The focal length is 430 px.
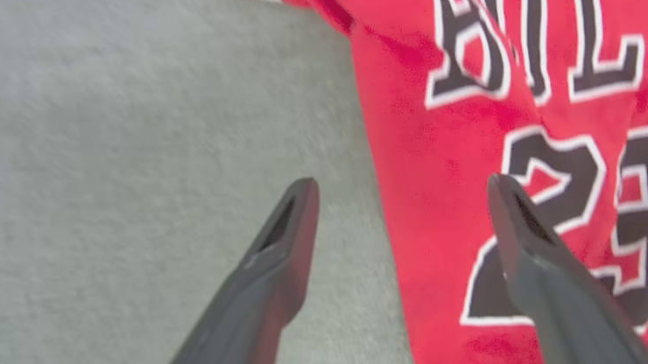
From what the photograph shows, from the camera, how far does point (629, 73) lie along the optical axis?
14.5cm

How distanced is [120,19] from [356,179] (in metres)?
0.11

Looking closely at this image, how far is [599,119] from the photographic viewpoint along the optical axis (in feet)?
0.49

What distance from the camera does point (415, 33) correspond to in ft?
0.45

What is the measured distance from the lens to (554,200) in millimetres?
155

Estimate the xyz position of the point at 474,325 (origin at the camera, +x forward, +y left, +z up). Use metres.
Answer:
(0.169, -0.058, -0.056)

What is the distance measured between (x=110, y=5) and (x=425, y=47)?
12.4 cm

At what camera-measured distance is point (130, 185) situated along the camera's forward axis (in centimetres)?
19.1

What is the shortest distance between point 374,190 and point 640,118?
0.372 feet

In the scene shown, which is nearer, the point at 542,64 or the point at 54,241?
the point at 542,64

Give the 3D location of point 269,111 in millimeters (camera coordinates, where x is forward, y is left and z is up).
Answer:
(176, 22, 28)

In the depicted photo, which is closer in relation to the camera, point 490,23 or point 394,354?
point 490,23

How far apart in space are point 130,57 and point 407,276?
138 millimetres

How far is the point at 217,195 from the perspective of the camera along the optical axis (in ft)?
0.61

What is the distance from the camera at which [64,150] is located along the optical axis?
19.0 centimetres

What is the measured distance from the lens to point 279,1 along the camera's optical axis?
0.548ft

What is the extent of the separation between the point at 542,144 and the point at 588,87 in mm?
28

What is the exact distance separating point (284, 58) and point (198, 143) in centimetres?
4.8

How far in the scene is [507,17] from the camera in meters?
0.14

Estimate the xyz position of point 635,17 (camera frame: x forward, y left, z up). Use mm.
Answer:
(141, -119, 62)
